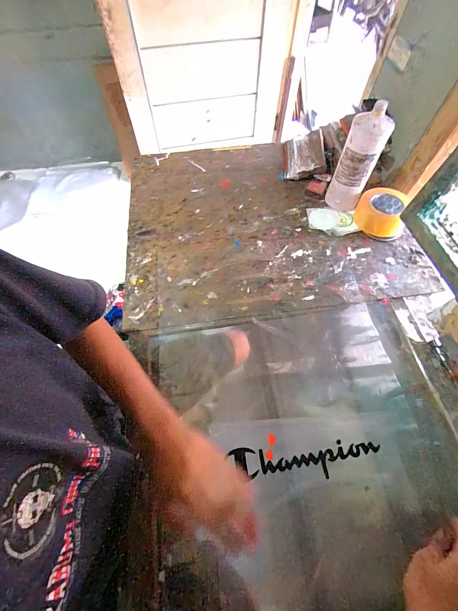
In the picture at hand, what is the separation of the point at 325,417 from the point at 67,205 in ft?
5.979

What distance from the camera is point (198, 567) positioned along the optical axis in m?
0.385

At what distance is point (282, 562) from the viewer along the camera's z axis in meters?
0.386

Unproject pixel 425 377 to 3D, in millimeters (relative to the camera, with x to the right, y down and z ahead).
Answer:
(373, 137, 505)

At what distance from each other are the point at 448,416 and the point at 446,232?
0.334m

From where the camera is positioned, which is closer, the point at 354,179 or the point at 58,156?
the point at 354,179

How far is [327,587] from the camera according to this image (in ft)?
1.200

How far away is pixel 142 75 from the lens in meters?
1.209

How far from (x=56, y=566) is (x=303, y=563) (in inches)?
13.15

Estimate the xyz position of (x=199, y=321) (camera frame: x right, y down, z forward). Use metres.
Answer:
(-0.063, 0.035, 0.562)

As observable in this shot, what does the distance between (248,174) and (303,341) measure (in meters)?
0.528

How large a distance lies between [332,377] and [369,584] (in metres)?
0.282

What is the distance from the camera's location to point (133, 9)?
1.003 metres

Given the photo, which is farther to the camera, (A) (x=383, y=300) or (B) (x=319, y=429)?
(A) (x=383, y=300)

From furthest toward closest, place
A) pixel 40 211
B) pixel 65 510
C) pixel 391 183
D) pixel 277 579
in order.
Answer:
pixel 40 211
pixel 391 183
pixel 277 579
pixel 65 510

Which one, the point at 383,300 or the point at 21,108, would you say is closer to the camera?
the point at 383,300

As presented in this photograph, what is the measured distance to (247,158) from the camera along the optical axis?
818 millimetres

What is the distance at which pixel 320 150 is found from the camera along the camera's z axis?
2.456ft

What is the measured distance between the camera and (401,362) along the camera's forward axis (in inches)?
20.37

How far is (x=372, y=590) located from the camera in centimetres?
35.9

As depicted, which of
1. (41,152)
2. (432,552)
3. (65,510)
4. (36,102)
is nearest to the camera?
(65,510)

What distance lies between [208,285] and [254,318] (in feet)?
0.426

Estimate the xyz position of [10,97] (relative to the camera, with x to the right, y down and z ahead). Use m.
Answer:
(-0.966, -0.919, 1.173)
